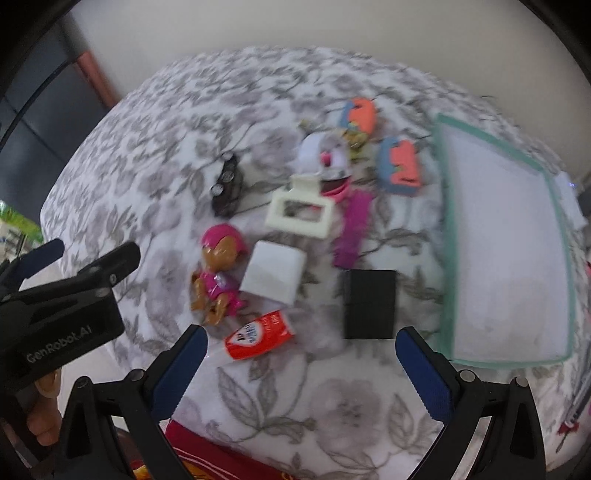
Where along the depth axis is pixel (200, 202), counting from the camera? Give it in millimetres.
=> 230
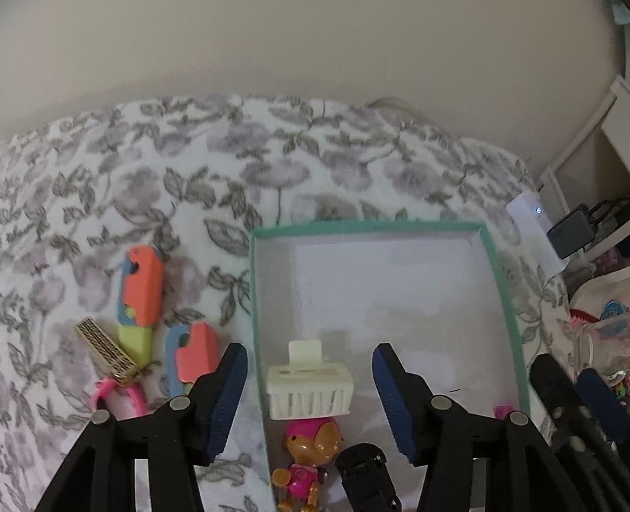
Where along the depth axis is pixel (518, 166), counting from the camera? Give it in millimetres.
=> 366
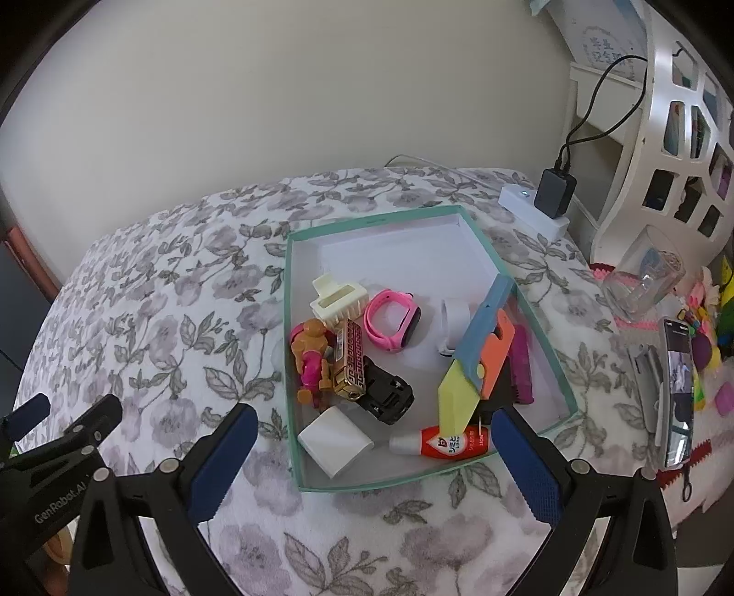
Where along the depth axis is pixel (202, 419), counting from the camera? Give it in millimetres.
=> 237
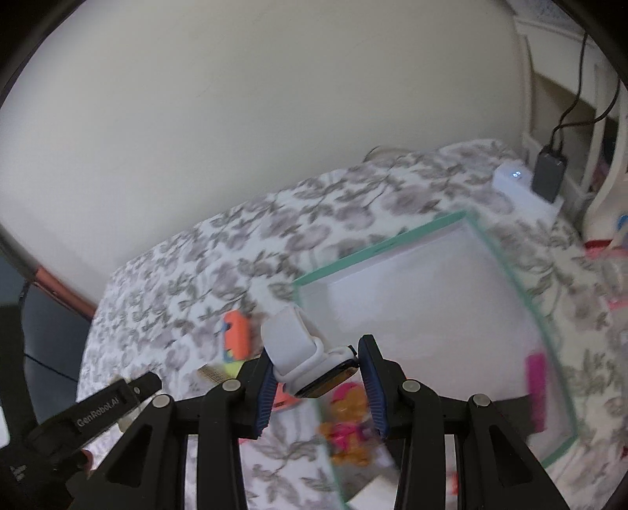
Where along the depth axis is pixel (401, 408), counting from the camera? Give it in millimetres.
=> 68
